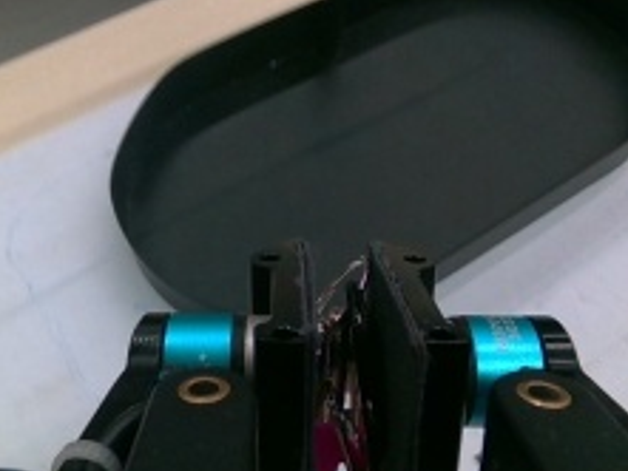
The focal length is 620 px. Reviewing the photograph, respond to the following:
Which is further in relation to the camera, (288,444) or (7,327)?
(7,327)

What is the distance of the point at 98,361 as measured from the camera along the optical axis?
0.253 meters

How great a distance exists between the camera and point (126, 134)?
10.79 inches

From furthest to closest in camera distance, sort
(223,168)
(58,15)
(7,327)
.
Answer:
(58,15) > (223,168) > (7,327)

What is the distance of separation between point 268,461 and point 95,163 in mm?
257

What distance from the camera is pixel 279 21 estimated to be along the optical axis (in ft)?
1.050

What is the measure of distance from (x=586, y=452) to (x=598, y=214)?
0.883 ft

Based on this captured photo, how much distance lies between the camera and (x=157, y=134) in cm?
30.5

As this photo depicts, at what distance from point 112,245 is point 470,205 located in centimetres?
17.0

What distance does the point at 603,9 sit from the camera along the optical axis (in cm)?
36.1

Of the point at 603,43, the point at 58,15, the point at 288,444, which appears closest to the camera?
the point at 288,444

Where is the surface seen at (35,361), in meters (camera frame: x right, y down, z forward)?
(-0.118, 0.053, 0.251)

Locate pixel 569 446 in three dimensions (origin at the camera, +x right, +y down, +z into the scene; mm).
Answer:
(24, 20, 59)

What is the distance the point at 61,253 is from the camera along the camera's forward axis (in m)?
0.278

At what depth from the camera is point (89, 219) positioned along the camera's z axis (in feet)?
0.946

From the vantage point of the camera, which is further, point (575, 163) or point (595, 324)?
point (575, 163)

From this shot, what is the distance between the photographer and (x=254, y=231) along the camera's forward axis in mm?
288

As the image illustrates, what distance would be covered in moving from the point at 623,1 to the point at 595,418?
35.1 centimetres

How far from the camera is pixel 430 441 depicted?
75mm

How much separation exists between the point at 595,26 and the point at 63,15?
4.045 ft

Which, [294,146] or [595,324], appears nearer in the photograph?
[595,324]

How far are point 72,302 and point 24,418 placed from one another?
53mm

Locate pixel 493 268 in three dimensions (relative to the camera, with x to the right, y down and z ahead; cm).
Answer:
(8.1, 1.5, 28.5)
